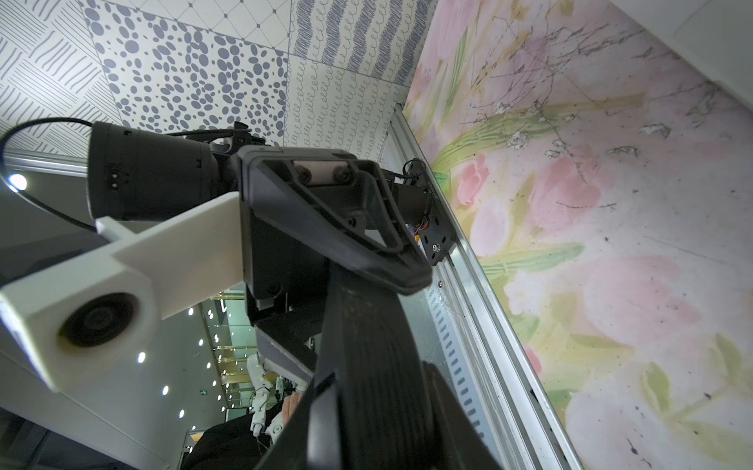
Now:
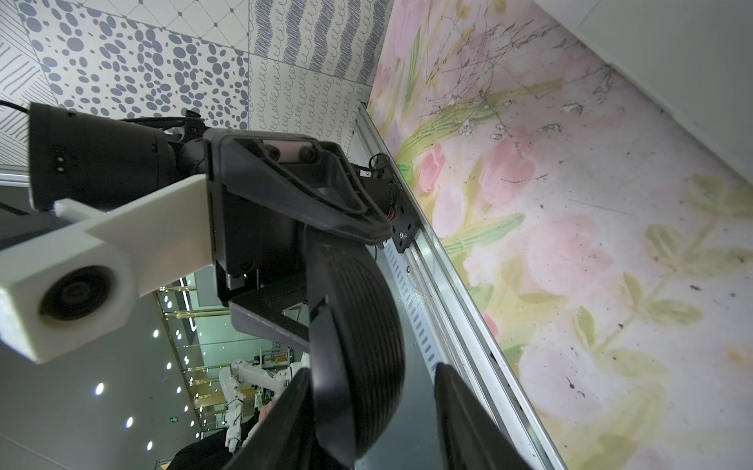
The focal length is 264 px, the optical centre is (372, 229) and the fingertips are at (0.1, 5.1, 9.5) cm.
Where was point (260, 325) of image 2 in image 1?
[282, 356]
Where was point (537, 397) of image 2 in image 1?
[586, 452]
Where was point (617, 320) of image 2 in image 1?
[702, 388]
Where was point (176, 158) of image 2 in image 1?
[220, 170]
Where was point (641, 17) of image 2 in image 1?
out of view
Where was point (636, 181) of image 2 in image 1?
[742, 226]
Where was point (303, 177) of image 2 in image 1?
[334, 200]
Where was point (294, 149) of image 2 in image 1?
[327, 169]
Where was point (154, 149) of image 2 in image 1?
[198, 164]
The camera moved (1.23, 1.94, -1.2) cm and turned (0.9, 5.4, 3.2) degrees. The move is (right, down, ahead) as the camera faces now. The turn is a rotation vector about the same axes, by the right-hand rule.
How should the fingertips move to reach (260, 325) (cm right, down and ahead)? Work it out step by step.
In image 1: (282, 356)
Lens distortion: small
Without the rotation = (282, 356) rotated by (-0.9, -5.4, -3.2) degrees = (260, 372)
Parallax in y = 372 - 325 = 47 px
Pixels from centre = 372 - 229 = 143 px
Depth = (focal length · move down - pixels from centre · move ahead) / parallax = (264 · 1.94 - 143 · (-1.2)) / 47 = (512.16 - (-171.6)) / 47 = 683.76 / 47 = 14.5 cm
Right of the camera ≈ -6.2 cm
Down from the camera ≈ 4.9 cm
From the fingertips = (right, down, depth) - fingertips = (-6.2, 4.9, 14.5) - (0.1, 5.1, 9.5) = (-6.3, -0.2, 5.0) cm
Is that point where the fingertips would close? no
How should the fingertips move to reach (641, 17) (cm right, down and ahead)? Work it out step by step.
In image 1: out of view, so can't triangulate
Estimated depth ≈ 16.3 cm
Right of the camera ≈ 16.7 cm
Down from the camera ≈ -12.3 cm
From the fingertips = (right, down, depth) - fingertips = (16.7, -12.3, 16.3) - (0.1, 5.1, 9.5) = (16.6, -17.4, 6.8) cm
Is that point where the fingertips would close? no
